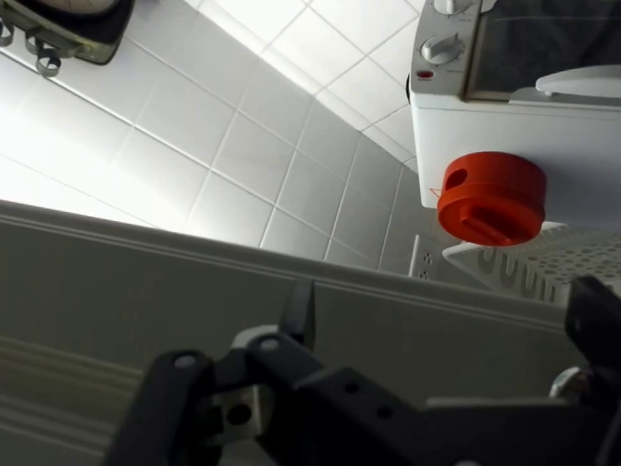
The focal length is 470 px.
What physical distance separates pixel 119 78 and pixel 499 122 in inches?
19.11

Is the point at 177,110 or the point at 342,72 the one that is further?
the point at 342,72

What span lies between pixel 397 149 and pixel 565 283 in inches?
21.64

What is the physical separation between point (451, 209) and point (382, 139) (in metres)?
0.377

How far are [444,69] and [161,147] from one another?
0.390 metres

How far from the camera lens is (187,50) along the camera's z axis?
714mm

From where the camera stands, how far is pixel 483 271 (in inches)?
37.31

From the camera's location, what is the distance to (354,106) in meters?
0.826

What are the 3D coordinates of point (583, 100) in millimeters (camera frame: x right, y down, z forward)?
(252, -123, 419)

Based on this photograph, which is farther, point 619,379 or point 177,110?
point 177,110

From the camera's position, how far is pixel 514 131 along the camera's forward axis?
47.2 centimetres

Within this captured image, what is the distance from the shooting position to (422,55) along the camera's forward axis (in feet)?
1.640

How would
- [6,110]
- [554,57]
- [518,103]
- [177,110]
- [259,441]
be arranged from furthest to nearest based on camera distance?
[177,110], [6,110], [554,57], [518,103], [259,441]

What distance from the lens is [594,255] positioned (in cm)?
93.3

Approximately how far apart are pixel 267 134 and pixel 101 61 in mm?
243

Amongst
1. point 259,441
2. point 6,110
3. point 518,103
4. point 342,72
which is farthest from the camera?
point 342,72

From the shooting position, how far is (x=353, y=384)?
93 mm

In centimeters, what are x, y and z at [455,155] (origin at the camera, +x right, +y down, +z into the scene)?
(16.7, -9.0, 53.4)

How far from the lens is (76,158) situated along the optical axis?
60.7 centimetres

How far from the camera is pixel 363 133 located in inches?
34.22

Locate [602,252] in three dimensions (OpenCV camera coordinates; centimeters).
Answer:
(59.4, 4.0, 91.5)

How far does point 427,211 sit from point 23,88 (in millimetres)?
662
